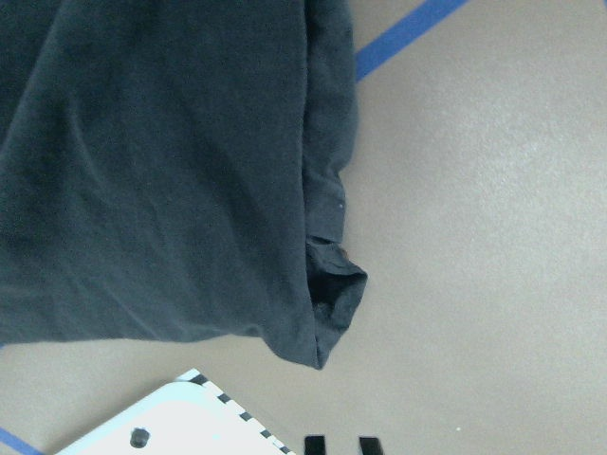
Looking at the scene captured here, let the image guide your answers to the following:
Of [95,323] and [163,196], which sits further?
[95,323]

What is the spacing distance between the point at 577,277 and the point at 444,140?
0.359 ft

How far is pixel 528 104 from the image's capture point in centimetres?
19.1

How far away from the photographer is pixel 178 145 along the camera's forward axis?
18.1cm

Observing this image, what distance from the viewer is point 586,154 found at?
20.2 cm

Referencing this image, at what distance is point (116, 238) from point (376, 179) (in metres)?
0.12

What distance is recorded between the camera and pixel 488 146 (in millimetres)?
199

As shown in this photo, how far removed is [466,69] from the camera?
18.4 centimetres

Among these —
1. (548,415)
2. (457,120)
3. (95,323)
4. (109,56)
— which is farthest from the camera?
(548,415)

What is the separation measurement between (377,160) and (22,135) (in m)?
0.15

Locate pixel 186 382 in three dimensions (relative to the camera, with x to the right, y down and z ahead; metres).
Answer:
(-0.069, 0.091, 0.255)

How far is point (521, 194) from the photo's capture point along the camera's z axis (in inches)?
8.26

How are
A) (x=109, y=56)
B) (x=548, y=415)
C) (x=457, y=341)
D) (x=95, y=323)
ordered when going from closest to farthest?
1. (x=109, y=56)
2. (x=95, y=323)
3. (x=457, y=341)
4. (x=548, y=415)

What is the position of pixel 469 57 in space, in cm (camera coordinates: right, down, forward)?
(6.9, -7.0, 18.2)

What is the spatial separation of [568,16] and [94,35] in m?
0.19

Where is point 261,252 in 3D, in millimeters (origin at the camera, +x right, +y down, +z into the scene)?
(-19, 11, 190)

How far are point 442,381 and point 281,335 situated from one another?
11.8 centimetres

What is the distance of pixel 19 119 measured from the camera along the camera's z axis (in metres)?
0.18

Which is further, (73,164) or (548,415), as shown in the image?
(548,415)

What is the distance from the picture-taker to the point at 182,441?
0.884 feet

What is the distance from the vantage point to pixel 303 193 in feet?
0.65

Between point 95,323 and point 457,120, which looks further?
point 95,323

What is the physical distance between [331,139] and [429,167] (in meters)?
0.05
